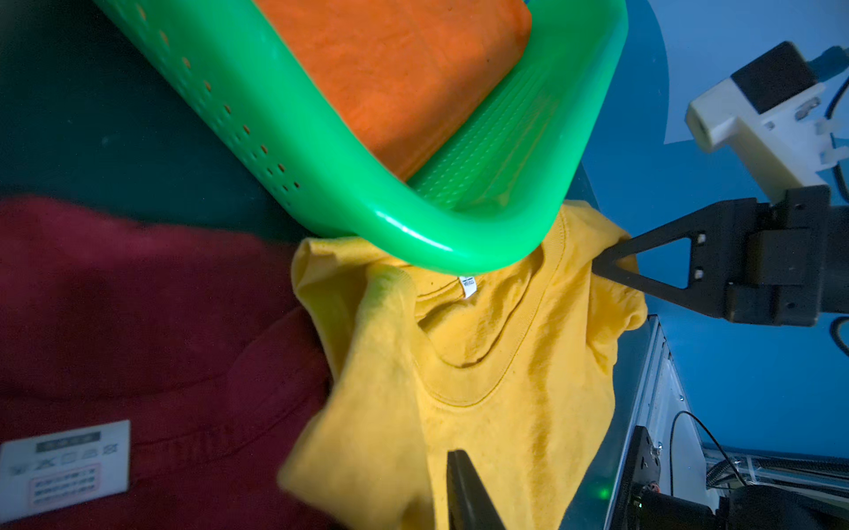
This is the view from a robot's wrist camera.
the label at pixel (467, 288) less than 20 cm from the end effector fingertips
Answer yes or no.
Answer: Yes
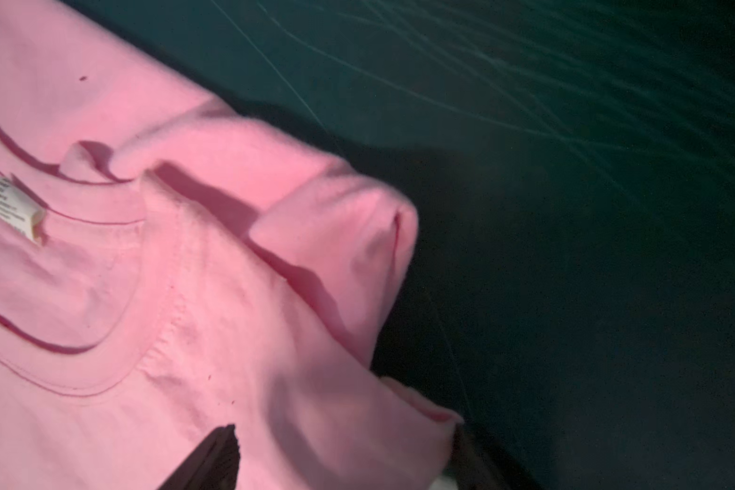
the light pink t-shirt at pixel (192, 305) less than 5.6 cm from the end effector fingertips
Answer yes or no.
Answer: No
